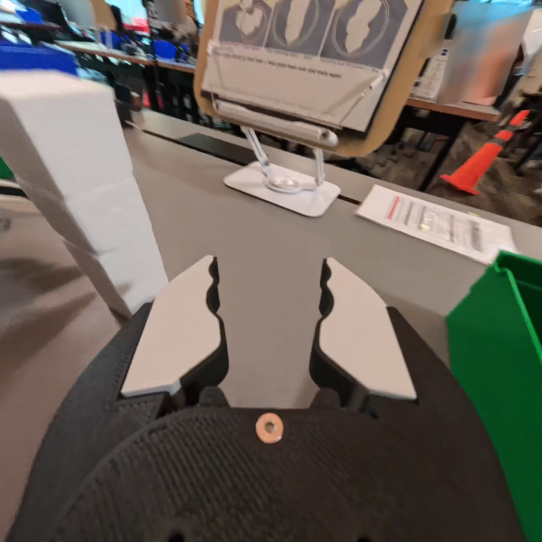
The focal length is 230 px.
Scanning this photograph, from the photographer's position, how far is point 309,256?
34.9 cm

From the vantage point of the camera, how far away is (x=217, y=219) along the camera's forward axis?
38.8cm

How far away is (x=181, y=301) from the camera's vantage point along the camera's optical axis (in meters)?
0.09

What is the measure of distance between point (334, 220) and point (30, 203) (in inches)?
16.32

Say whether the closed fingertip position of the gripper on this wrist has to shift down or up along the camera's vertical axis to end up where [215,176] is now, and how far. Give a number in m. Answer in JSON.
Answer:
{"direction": "up", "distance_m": 0.204}

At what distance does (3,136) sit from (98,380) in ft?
0.48

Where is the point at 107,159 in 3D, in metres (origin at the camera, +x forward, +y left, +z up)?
(0.142, 0.103, 0.070)

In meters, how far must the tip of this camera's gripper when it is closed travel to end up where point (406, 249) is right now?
0.34

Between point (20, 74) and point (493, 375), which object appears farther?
point (493, 375)

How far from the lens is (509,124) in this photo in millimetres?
2077

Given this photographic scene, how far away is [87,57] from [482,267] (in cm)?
349.9

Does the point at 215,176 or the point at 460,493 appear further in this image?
the point at 215,176

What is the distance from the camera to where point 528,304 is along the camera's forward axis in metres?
0.24

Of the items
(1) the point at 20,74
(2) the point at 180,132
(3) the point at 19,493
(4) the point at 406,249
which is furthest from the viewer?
(2) the point at 180,132

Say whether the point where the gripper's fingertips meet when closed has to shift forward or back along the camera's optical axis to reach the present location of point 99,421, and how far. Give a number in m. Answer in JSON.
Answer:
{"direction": "back", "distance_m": 0.091}

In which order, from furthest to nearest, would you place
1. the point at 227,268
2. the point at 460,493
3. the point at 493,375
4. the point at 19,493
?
1. the point at 227,268
2. the point at 493,375
3. the point at 19,493
4. the point at 460,493

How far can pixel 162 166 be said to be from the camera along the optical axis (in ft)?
1.67

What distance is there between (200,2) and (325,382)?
501.5 centimetres

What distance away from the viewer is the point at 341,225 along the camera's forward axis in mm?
421

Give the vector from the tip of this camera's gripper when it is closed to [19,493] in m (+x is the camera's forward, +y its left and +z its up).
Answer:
(0.003, 0.163, -0.152)

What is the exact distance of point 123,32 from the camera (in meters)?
2.16

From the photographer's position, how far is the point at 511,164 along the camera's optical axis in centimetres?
333.9

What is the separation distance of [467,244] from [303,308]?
35.8cm

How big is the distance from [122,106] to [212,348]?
835mm

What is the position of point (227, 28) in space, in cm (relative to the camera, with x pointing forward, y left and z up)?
(34.4, 6.5, 36.8)

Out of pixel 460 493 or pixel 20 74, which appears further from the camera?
pixel 20 74

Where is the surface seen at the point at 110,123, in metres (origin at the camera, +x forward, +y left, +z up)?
(0.136, 0.096, 0.088)
